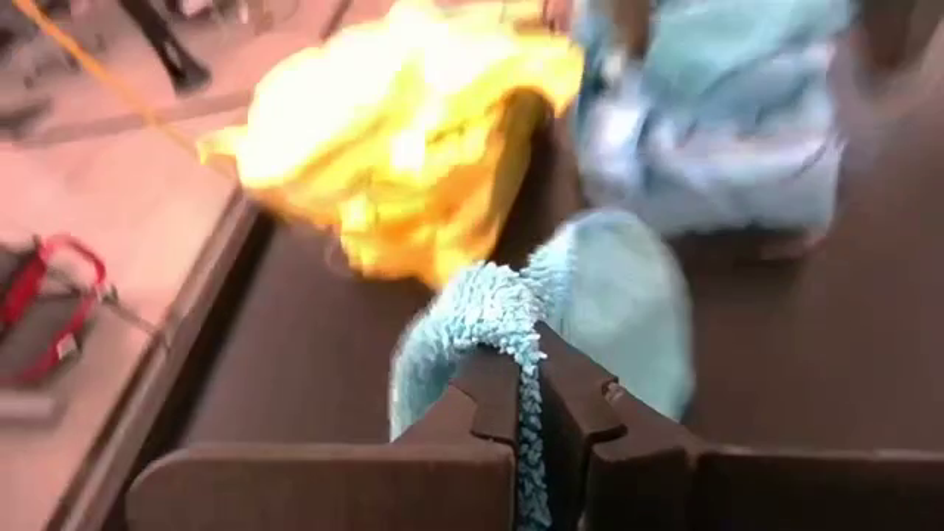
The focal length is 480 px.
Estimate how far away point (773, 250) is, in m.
0.294
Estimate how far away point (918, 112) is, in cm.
33.0
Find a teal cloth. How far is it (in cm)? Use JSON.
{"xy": [598, 286], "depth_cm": 15.2}
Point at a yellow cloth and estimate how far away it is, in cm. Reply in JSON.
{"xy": [378, 148], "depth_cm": 28.9}
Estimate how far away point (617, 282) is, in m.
0.160
